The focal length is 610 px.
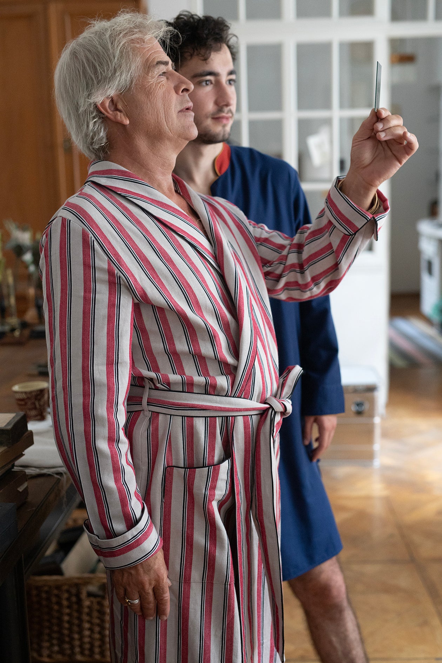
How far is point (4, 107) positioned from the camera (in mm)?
3510

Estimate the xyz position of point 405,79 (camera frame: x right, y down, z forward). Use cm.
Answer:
(224, -306, 740)

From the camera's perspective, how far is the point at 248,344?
1.06m

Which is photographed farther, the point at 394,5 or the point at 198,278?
the point at 394,5

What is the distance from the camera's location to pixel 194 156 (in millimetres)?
1521

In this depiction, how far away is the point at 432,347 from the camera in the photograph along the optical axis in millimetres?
5445

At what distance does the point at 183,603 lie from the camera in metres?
1.04

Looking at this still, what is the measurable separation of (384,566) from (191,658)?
4.91ft

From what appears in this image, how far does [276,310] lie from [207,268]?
47 centimetres

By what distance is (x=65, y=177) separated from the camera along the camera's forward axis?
360 cm

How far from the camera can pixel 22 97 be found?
3.51 metres

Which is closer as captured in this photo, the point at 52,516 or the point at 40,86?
the point at 52,516

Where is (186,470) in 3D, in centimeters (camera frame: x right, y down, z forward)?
(-6, 24, 103)

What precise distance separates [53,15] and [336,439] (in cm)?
280

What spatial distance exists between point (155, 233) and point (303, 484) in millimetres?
796

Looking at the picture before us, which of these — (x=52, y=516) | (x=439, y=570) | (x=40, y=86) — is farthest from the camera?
(x=40, y=86)

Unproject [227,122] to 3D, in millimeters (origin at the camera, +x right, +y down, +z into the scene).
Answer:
(15, -503, 1469)

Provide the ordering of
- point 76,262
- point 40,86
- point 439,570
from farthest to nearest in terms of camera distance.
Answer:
1. point 40,86
2. point 439,570
3. point 76,262

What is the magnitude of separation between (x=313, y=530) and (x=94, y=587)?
0.80 meters

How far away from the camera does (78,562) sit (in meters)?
2.04

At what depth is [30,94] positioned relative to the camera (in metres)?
3.51

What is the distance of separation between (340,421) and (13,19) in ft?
9.37

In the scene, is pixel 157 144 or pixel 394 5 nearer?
pixel 157 144
